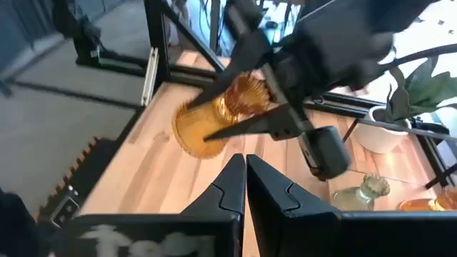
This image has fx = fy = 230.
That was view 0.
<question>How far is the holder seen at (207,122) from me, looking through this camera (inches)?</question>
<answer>Approximately 9.0 in.</answer>
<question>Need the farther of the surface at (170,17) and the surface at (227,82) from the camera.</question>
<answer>The farther one is the surface at (170,17).</answer>
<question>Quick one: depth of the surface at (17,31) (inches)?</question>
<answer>The surface at (17,31) sits about 79.8 in away.</answer>
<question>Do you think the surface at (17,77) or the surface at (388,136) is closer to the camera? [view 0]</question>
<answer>It looks like the surface at (388,136) is nearer.</answer>
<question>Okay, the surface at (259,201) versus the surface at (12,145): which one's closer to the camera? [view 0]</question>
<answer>That's the surface at (259,201).</answer>
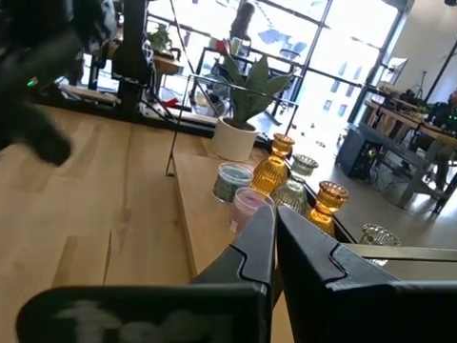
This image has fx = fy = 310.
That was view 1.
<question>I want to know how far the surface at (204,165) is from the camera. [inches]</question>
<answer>Approximately 21.4 in.</answer>
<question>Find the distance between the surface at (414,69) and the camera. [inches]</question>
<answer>Looks like 161.5 in.</answer>
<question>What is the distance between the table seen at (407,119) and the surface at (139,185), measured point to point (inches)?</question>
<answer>My estimate is 120.9 in.</answer>
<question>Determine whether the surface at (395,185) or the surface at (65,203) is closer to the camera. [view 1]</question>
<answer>The surface at (65,203) is closer.</answer>
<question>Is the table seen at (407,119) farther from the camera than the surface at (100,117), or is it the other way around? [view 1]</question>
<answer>The table seen at (407,119) sits farther back.</answer>
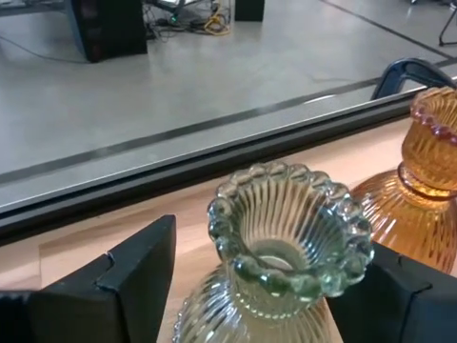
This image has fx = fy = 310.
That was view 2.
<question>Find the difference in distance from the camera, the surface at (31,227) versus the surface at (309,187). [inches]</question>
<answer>The surface at (31,227) is 6.3 in farther back.</answer>
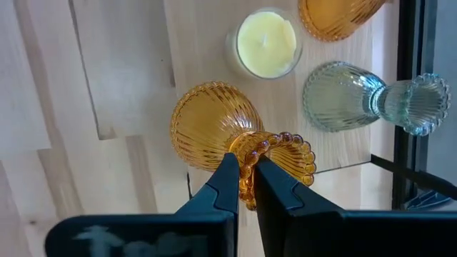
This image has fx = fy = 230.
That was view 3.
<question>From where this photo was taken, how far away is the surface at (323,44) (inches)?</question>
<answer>The depth is 9.0 in.</answer>
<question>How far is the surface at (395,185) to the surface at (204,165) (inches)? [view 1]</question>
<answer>My estimate is 131.0 in.</answer>
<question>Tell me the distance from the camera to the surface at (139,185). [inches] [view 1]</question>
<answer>20.1 in or so.</answer>
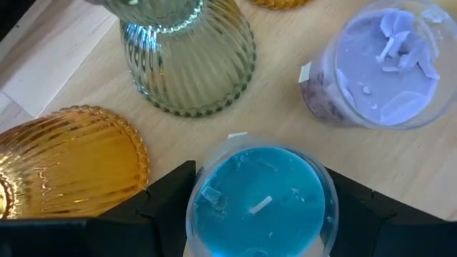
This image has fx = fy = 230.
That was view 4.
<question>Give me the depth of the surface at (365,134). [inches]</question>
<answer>The camera is 5.5 in from the surface at (365,134).</answer>
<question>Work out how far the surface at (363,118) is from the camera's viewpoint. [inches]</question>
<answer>3.8 in from the camera.</answer>
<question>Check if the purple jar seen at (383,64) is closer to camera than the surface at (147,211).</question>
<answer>no</answer>
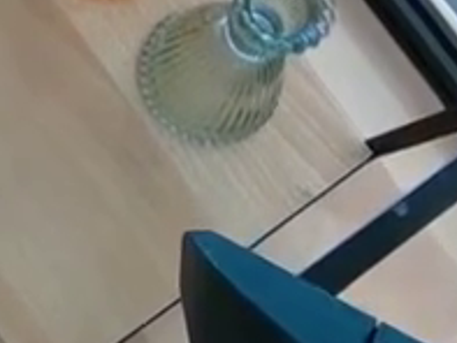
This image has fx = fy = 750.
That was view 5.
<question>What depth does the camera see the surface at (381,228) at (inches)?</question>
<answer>Close to 9.3 in.</answer>
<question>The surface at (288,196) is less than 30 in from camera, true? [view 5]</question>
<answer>yes</answer>
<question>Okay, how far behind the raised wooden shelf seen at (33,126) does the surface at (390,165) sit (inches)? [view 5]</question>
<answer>by 2.6 in</answer>
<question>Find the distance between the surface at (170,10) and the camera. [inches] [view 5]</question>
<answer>Roughly 15.0 in from the viewpoint.</answer>
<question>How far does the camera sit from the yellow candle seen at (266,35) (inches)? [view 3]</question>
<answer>It's about 7.1 in away.</answer>
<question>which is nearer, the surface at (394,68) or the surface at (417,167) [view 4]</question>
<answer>Looks like the surface at (394,68).</answer>
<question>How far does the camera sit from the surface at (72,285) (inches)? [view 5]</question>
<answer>It's 13.4 in away.</answer>
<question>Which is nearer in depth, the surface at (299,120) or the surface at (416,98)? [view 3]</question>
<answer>The surface at (416,98) is the nearer one.</answer>
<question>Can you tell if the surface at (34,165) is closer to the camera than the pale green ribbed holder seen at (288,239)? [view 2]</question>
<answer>no</answer>
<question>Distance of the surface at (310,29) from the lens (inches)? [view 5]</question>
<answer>Somewhere near 11.7 in.</answer>
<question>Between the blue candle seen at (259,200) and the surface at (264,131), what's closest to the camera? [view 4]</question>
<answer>That's the blue candle seen at (259,200).</answer>
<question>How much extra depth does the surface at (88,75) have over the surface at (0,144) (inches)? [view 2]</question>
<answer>About 22.3 in further away.</answer>
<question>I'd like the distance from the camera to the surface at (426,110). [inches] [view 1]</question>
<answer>About 119.9 in from the camera.</answer>
